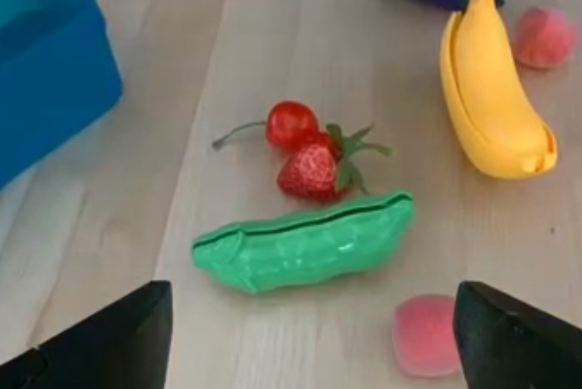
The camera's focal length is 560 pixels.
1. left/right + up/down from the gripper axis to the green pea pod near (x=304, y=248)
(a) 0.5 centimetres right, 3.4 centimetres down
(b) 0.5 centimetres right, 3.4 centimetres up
a
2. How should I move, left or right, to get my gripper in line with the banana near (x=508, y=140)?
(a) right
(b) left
a
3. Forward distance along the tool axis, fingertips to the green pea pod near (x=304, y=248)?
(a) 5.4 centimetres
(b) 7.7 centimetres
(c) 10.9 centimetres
c
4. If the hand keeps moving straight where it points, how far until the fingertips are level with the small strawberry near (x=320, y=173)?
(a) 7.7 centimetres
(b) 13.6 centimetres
b
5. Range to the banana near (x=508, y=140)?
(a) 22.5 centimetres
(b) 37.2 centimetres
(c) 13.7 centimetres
a
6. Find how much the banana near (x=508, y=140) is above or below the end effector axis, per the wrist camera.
0.6 centimetres up.
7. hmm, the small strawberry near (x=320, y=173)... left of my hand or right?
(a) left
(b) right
b
